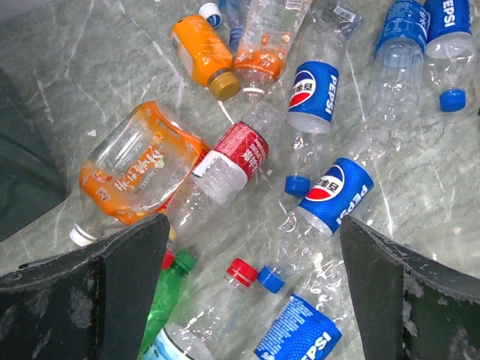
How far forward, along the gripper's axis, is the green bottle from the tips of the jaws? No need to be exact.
62 millimetres
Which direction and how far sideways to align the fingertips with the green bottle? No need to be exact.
Left by 101 millimetres
